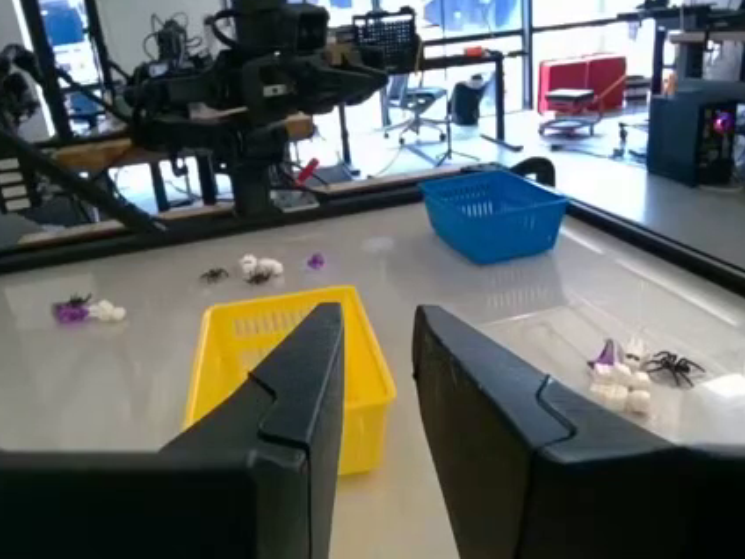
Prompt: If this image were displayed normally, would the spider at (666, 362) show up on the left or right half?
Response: Right.

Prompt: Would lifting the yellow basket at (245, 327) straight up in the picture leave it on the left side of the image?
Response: Yes.

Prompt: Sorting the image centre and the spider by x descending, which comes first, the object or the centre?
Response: The object.

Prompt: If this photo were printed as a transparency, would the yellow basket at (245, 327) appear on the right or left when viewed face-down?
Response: Right.

